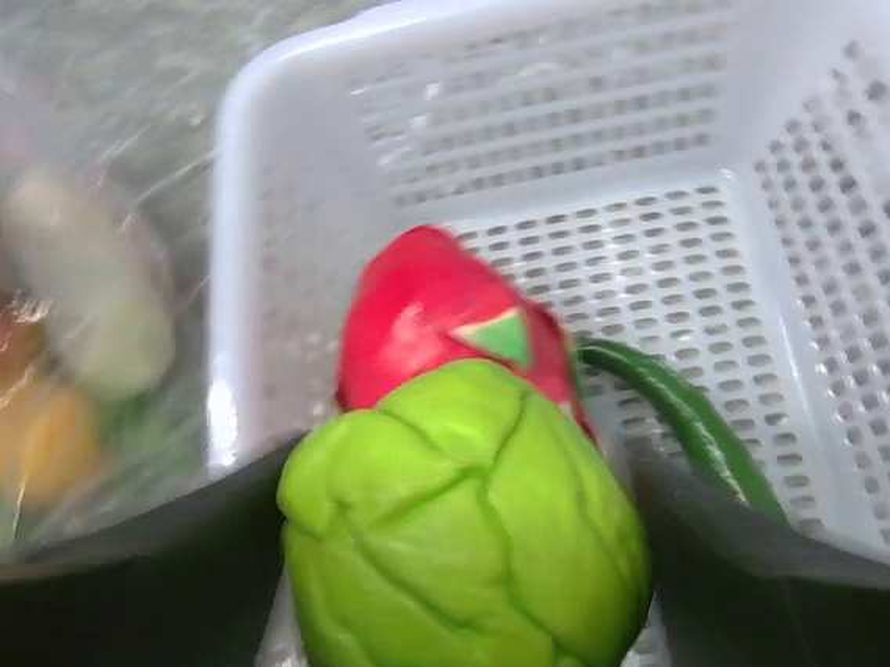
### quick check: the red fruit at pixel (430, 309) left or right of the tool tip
Left for the red fruit at pixel (430, 309).

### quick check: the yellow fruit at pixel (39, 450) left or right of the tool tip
Left for the yellow fruit at pixel (39, 450).

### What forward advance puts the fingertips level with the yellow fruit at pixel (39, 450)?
It's 88 millimeters.

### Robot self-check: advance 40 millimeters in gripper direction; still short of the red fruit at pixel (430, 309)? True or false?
True.

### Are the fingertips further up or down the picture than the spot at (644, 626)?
In the picture, the fingertips appear further up.

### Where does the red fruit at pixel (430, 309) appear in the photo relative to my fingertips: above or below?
In the photo, the red fruit at pixel (430, 309) is above the fingertips.

